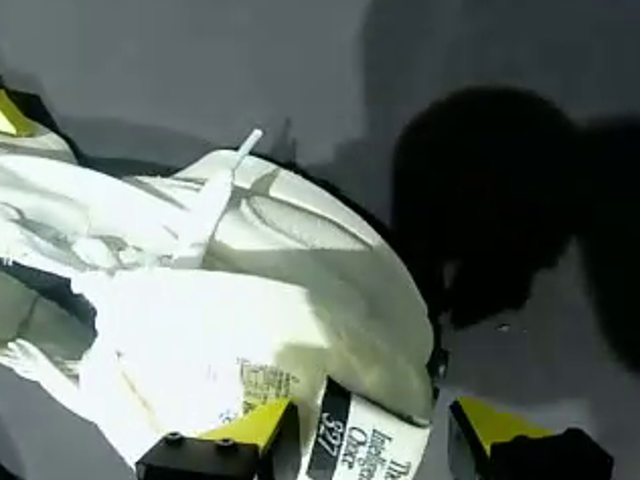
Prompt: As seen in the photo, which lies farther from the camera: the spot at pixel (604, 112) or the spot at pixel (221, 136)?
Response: The spot at pixel (221, 136) is farther.

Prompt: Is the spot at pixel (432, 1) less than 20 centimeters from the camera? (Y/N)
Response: Y

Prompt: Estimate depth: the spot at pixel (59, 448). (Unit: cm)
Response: About 29.3 centimeters.

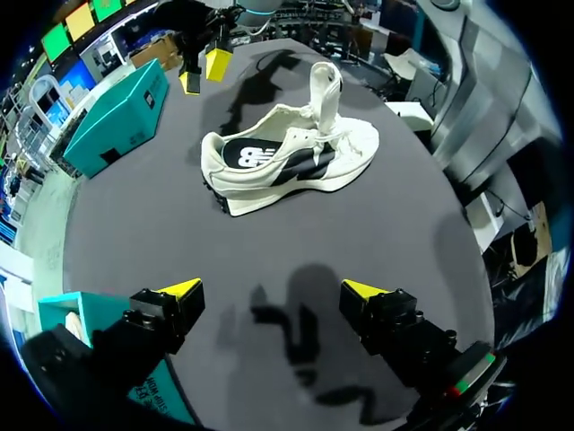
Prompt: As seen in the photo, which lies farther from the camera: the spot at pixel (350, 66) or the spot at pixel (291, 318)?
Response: The spot at pixel (350, 66) is farther.

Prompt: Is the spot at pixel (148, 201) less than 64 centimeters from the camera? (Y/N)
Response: Y

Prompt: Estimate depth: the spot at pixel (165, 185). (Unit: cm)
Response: About 32.0 centimeters.

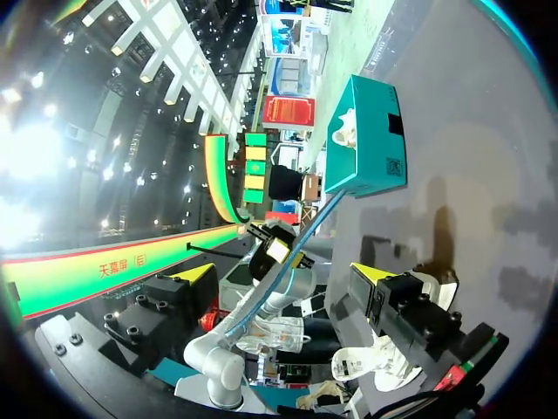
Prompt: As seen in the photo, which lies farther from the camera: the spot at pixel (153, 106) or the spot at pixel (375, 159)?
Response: The spot at pixel (153, 106) is farther.

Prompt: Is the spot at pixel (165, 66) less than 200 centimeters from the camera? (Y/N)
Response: N

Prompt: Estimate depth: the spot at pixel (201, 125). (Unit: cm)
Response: About 692.3 centimeters.

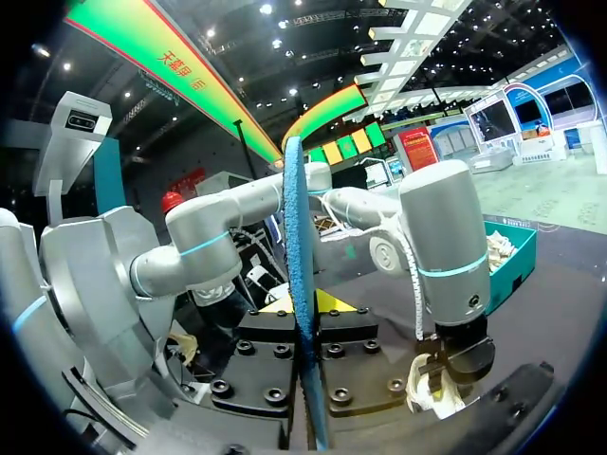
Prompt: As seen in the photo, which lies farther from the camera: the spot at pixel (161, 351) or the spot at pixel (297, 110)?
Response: The spot at pixel (297, 110) is farther.

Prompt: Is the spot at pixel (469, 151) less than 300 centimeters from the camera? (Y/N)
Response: N

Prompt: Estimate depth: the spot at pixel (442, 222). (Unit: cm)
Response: About 16.3 centimeters.

